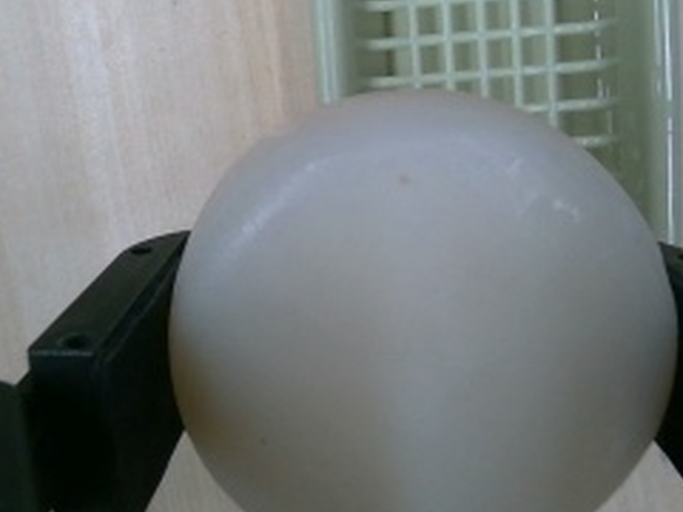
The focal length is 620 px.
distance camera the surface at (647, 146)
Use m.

about 0.145 meters

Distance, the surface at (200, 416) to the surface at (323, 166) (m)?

about 0.036 meters

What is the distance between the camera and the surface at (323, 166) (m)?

about 0.070 meters

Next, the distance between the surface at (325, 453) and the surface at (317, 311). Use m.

about 0.018 meters

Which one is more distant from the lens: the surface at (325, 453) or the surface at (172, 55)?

the surface at (172, 55)

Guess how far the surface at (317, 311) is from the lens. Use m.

about 0.072 meters

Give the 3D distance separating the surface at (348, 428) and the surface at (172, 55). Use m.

about 0.135 meters

